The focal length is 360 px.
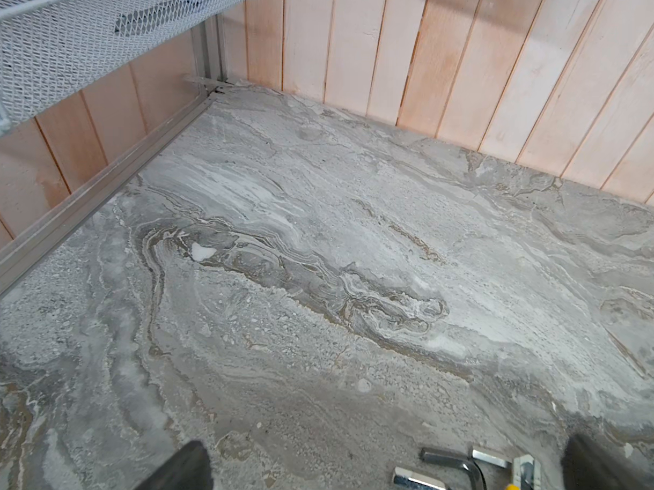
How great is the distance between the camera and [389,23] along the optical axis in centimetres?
49.3

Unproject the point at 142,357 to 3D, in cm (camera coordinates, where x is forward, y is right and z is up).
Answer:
(28.1, -12.7, -7.5)

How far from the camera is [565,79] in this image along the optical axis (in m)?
0.457

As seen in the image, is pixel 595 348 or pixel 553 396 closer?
pixel 553 396

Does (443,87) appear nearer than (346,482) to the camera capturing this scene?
No

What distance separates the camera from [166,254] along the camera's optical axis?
13.47 inches

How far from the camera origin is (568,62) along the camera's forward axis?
445mm

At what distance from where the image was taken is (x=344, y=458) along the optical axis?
0.241 m

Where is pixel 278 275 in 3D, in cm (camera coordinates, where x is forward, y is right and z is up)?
(33.7, -4.0, -2.6)

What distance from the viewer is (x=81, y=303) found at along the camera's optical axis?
30.5cm

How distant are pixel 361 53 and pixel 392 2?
7.5 centimetres

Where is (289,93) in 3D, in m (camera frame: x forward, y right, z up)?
(0.597, -0.053, 0.226)

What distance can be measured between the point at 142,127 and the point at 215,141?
0.120m

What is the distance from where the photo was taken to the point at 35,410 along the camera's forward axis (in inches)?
10.02

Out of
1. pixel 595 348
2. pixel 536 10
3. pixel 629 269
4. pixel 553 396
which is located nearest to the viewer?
pixel 553 396

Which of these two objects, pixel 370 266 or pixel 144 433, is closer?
pixel 144 433

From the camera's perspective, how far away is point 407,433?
0.253m

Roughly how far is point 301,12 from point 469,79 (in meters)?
0.252

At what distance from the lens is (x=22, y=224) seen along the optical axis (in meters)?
0.402

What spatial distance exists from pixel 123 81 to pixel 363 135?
29.0cm

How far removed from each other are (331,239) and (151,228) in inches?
6.41

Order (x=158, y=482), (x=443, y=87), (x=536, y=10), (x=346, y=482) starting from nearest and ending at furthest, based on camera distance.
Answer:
(x=158, y=482), (x=346, y=482), (x=536, y=10), (x=443, y=87)

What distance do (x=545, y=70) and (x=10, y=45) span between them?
537mm
